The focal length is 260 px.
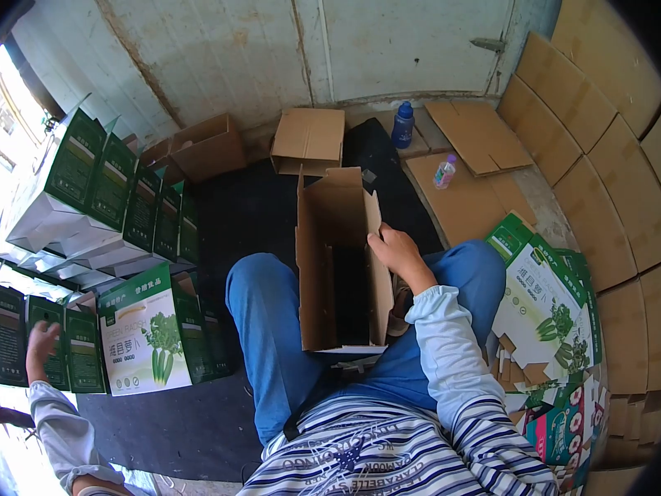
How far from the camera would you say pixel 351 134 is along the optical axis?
3.257ft

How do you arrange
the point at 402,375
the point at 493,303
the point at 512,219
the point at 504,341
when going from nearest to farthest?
1. the point at 493,303
2. the point at 402,375
3. the point at 504,341
4. the point at 512,219

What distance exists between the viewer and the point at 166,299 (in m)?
0.549

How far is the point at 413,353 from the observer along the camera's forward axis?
1.375ft

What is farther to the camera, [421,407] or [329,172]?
[329,172]

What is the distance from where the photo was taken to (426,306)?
350mm

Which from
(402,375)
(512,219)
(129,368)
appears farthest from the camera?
(512,219)

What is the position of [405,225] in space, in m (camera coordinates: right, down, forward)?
(0.275, -0.083, 0.905)

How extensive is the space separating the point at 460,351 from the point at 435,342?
44 mm

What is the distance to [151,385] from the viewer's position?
0.465 m

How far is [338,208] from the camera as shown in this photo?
61.7 cm

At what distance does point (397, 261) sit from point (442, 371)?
18.4cm

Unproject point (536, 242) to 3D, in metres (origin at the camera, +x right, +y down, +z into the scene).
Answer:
(0.756, -0.032, 0.704)

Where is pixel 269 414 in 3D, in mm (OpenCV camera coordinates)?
(-107, 301, 381)

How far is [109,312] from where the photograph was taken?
1.749 ft

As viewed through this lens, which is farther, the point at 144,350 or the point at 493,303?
the point at 144,350

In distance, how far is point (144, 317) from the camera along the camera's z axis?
532 mm

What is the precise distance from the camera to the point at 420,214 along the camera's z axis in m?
0.902

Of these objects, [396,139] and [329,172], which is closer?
[329,172]

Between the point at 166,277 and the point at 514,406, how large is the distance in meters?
1.164

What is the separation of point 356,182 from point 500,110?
1.267 meters

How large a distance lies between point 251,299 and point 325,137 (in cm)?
69.2

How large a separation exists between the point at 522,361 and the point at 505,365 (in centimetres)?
6.0
